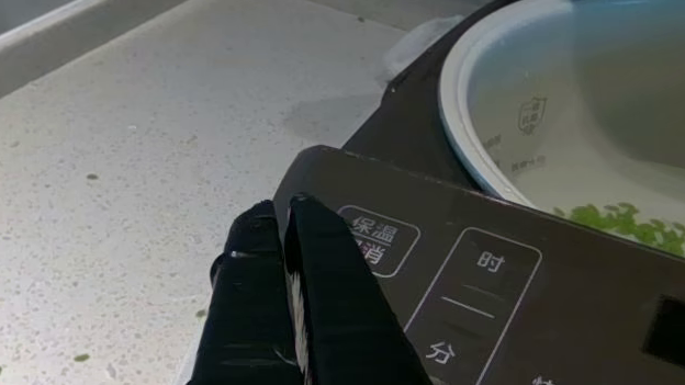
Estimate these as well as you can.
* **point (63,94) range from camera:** 59cm.
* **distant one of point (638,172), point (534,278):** Point (638,172).
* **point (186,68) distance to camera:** 64cm.
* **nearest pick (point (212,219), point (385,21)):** Point (212,219).
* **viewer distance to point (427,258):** 18cm.
